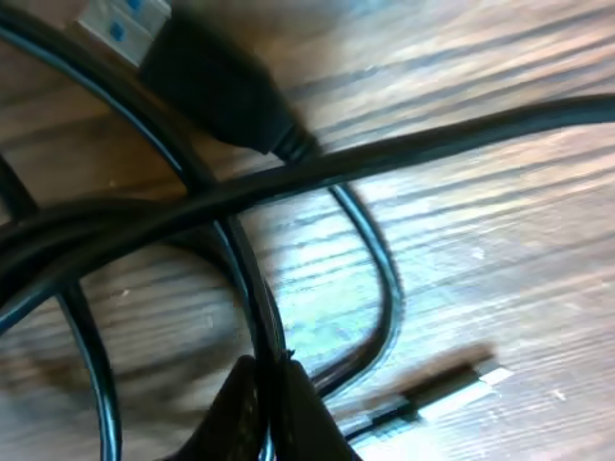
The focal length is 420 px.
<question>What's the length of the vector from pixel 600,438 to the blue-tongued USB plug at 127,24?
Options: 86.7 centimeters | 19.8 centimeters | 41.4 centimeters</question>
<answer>19.8 centimeters</answer>
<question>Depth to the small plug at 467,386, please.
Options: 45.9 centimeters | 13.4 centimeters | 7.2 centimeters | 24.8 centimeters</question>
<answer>13.4 centimeters</answer>
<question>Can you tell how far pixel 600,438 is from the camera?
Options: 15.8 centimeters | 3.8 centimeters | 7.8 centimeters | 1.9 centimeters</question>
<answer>15.8 centimeters</answer>
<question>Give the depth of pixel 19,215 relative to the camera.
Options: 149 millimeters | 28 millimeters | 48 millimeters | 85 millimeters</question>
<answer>85 millimeters</answer>
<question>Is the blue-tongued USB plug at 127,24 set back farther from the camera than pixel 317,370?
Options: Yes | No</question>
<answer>No</answer>
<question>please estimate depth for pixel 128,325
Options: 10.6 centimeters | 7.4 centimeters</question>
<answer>10.6 centimeters</answer>
